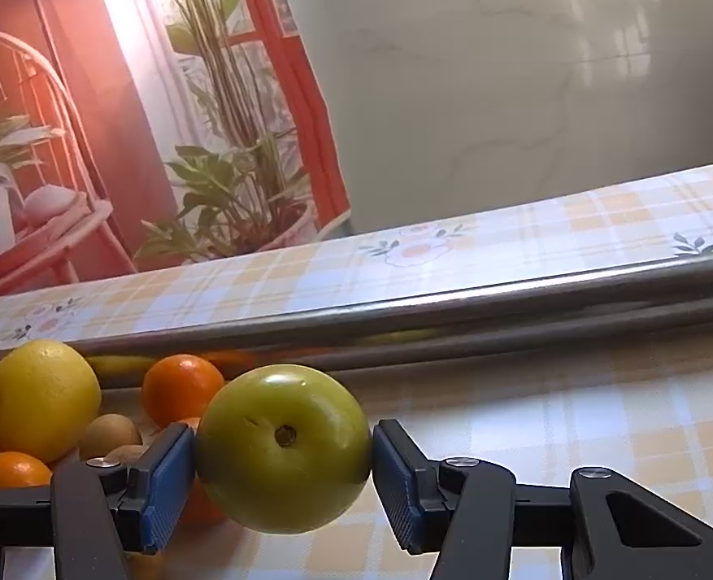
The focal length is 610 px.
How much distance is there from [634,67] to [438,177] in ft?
1.696

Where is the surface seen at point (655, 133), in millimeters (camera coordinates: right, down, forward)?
(682, -346, 1219)

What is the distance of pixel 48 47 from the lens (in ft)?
2.427

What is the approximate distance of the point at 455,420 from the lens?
0.219 meters

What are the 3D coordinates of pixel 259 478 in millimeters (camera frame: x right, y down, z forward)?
(-20, 41, 126)

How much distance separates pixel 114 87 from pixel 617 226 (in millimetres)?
775

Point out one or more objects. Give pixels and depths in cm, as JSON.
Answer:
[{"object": "green round fruit", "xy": [284, 448], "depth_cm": 12.8}]

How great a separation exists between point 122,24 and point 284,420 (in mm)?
887

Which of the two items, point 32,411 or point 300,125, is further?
point 300,125

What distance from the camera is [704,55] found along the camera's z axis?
1.110m

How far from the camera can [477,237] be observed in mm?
351

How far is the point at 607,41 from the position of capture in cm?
114.3

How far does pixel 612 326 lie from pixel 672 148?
1231 millimetres

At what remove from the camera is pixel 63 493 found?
0.081 meters

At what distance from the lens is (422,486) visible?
10.1 centimetres

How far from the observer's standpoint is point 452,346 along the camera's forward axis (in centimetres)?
23.9

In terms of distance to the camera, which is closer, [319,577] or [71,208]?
[319,577]
